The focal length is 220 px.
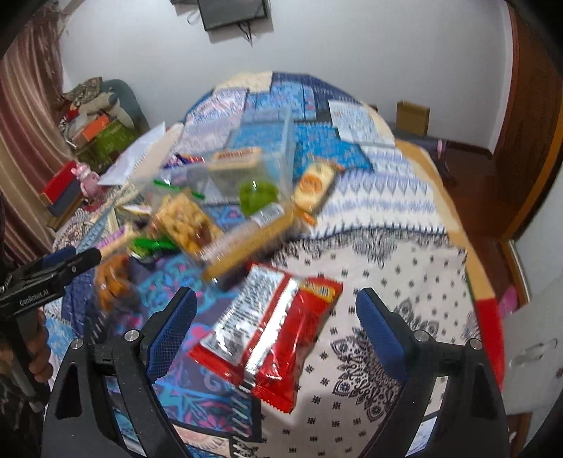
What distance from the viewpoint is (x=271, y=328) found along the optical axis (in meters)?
0.149

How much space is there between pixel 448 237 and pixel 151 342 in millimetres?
299

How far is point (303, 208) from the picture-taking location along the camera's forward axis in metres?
0.253

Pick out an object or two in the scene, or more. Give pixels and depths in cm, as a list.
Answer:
- bed (405,282): 16.8 cm

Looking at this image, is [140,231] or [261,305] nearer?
[261,305]

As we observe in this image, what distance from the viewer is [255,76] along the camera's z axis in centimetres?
58.9

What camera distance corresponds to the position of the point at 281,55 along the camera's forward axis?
1021 mm

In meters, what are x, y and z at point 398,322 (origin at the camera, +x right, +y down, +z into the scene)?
(0.050, 0.036, 0.073)

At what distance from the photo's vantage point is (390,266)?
0.179m

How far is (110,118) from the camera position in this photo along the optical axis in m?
1.120

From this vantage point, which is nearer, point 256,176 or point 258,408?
point 258,408

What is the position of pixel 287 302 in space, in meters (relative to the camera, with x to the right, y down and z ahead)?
(0.009, 0.053, 0.161)

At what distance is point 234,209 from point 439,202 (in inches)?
11.75

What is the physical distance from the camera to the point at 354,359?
0.471ft

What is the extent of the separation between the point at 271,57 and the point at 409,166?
1264mm

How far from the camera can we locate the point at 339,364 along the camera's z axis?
14.4 cm

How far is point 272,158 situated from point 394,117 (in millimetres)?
1532

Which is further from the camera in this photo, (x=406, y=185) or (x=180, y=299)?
(x=406, y=185)
